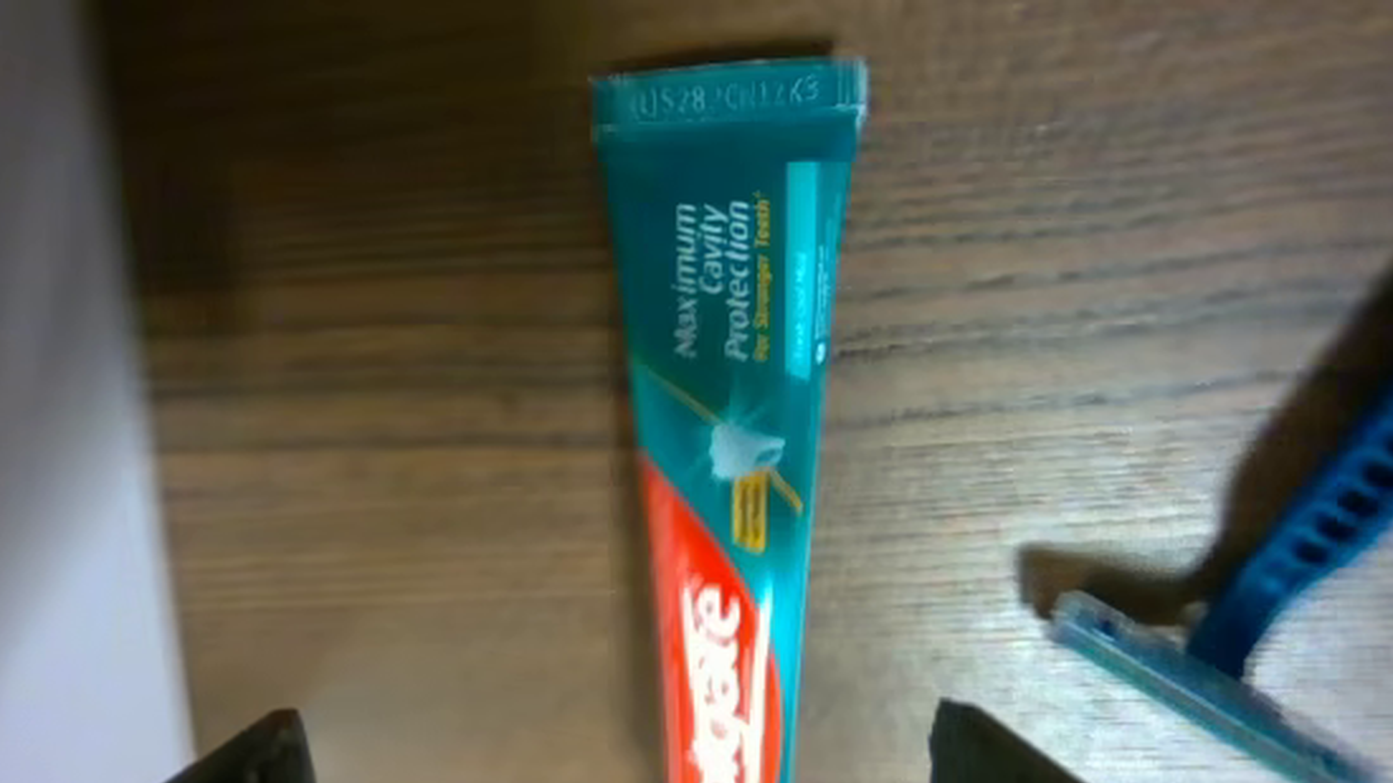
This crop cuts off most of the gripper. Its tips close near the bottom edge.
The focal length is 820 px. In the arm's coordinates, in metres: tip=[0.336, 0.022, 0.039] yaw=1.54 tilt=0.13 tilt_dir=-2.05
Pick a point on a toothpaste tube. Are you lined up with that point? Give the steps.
Toothpaste tube: at (728, 138)
Going straight down, the gripper lands at: (634, 557)
Error right in the picture ≈ 0.011 m
Error up in the picture ≈ 0.066 m
Picture right, in the arm's axes = (cos(yaw), sin(yaw)) = (cos(1.54), sin(1.54)) = (0.031, 1.000)
Picture up, in the arm's axes = (-sin(yaw), cos(yaw)) = (-1.000, 0.031)
Move = error right × picture right + error up × picture up = 0.011 × (0.031, 1.000) + 0.066 × (-1.000, 0.031) = (-0.066, 0.013) m
New position = tip + move = (0.336, 0.022) + (-0.066, 0.013) = (0.270, 0.035) m
Length of the move = √((-0.066)² + 0.013²) = 0.067 m
Lined up (within 0.02 m)? 0.067 ≥ 0.02, so no
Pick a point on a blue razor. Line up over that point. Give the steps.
Blue razor: at (1353, 497)
Going straight down, the gripper lands at: (634, 557)
Error right in the picture ≈ 0.101 m
Error up in the picture ≈ 0.020 m
Picture right, in the arm's axes = (cos(yaw), sin(yaw)) = (cos(1.54), sin(1.54)) = (0.031, 1.000)
Picture up, in the arm's axes = (-sin(yaw), cos(yaw)) = (-1.000, 0.031)
Move = error right × picture right + error up × picture up = 0.101 × (0.031, 1.000) + 0.020 × (-1.000, 0.031) = (-0.017, 0.102) m
New position = tip + move = (0.336, 0.022) + (-0.017, 0.102) = (0.319, 0.124) m
Length of the move = √((-0.017)² + 0.102²) = 0.103 m
Already lined up (within 0.02 m)? 0.103 ≥ 0.02, so no
